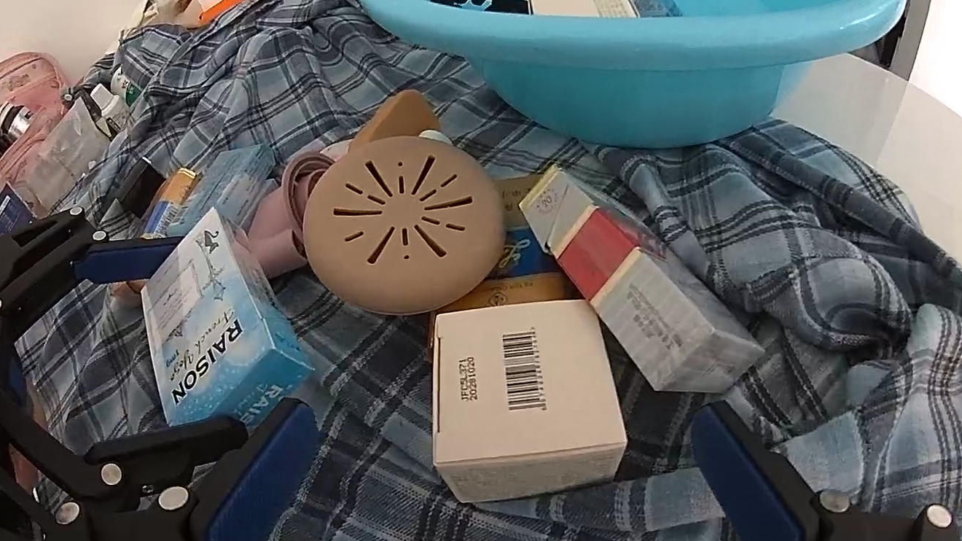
The real width of the white barcode box seen at (525, 394) is roughly 5.0 centimeters.
The z-distance from the camera to the tissue packet seen at (225, 351) is 12.2 centimeters.
The straight-line distance between the white barcode box seen at (525, 394) and the tissue packet seen at (225, 351) is 9.5 centimeters.
